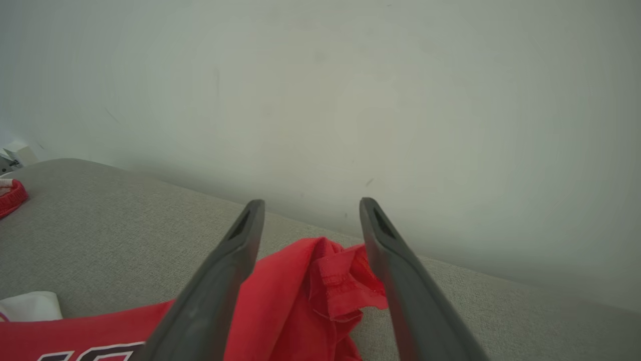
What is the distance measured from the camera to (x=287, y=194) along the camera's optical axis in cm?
40.8

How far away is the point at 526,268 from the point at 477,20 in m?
0.391

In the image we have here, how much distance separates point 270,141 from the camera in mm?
357

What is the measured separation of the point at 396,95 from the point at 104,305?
1.150ft

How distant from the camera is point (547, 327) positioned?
0.870 feet

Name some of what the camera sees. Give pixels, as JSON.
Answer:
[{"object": "bunched hem", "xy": [328, 283]}]

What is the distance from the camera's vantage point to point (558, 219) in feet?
1.095

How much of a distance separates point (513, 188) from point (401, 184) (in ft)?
0.473

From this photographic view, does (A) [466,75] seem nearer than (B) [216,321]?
No

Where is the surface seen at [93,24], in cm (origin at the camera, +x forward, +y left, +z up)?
(30.7, 30.1, 20.5)

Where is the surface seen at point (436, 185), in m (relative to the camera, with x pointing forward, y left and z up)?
(0.344, -0.163, -0.010)

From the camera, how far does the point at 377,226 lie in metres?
0.089

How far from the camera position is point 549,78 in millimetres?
245

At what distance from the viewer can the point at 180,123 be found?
0.368 meters

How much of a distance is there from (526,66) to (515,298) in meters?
0.266

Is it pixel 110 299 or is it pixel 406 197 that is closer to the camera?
pixel 110 299

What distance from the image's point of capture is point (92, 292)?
20.2 centimetres
